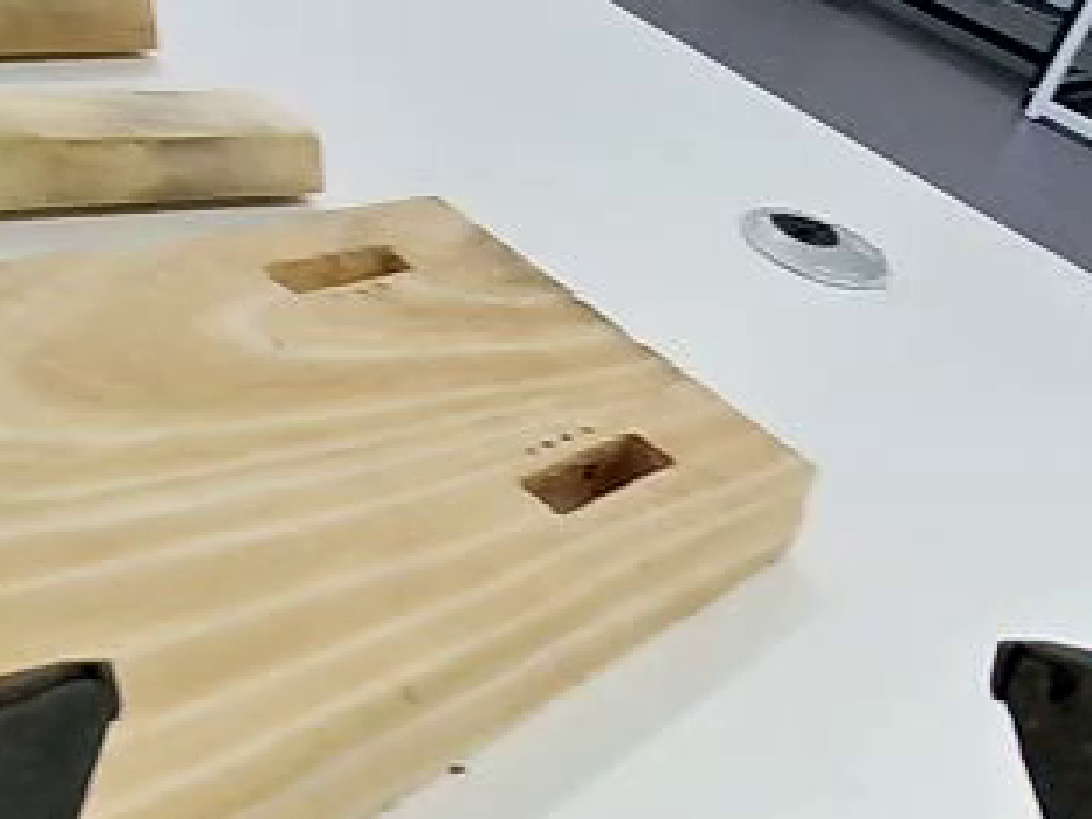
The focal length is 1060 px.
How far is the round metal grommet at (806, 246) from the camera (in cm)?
40.4
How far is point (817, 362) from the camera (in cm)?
33.9
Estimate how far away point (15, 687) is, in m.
0.083
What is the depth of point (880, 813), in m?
0.211
